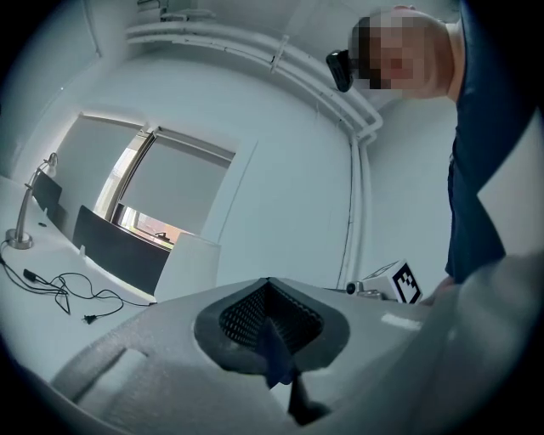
Is it the case that the surface at (292, 107) is closer to the camera than the surface at (251, 260)? Return a boolean.
=> False
In this image, is the surface at (316, 191) over 70 cm away from the camera? Return a boolean.
=> True
Depth-wise, the surface at (283, 249) or the surface at (303, 157): which comes first?
=> The surface at (283, 249).
Depth to the surface at (199, 207), please.
=> 81.9 cm.
Estimate the distance from the camera to the surface at (283, 179).
=> 87.1 cm.
how far is it the surface at (199, 207) to the surface at (316, 191)
=> 87.2 cm.
